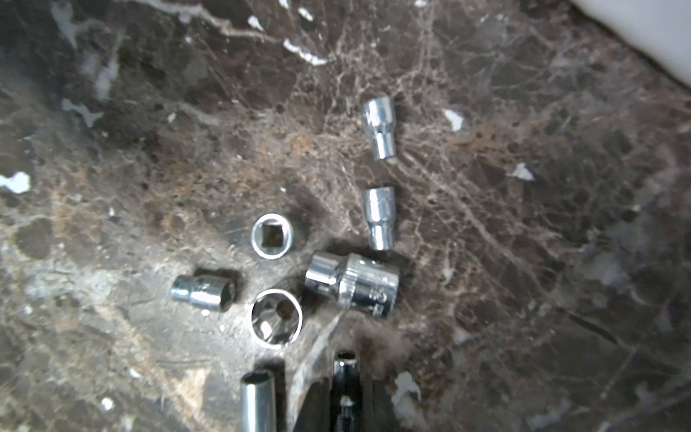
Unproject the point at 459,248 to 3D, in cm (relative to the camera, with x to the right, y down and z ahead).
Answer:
(3.9, 1.1, 10.1)

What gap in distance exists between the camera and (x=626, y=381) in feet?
0.310

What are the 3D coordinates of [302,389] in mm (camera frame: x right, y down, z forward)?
(-16, 59, 103)

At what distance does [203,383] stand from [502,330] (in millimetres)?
109

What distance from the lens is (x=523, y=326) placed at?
98 mm

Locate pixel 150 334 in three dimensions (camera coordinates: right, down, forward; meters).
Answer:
(-0.074, 0.042, 0.108)

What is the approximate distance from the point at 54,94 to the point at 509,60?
0.566ft

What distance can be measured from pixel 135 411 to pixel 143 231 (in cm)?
6.4

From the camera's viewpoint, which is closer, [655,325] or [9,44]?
[655,325]

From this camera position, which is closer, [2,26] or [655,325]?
[655,325]

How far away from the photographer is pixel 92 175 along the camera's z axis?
113mm

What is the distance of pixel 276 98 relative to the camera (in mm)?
108

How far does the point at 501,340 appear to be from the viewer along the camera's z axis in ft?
0.322

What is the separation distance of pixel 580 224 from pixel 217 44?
0.466 feet

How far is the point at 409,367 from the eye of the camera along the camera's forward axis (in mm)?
100

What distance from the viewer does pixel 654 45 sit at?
0.087 m

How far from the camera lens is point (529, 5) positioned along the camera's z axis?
10.2 centimetres

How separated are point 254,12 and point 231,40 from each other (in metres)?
0.013

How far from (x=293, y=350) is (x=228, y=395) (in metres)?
0.029

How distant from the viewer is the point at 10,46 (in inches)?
4.64
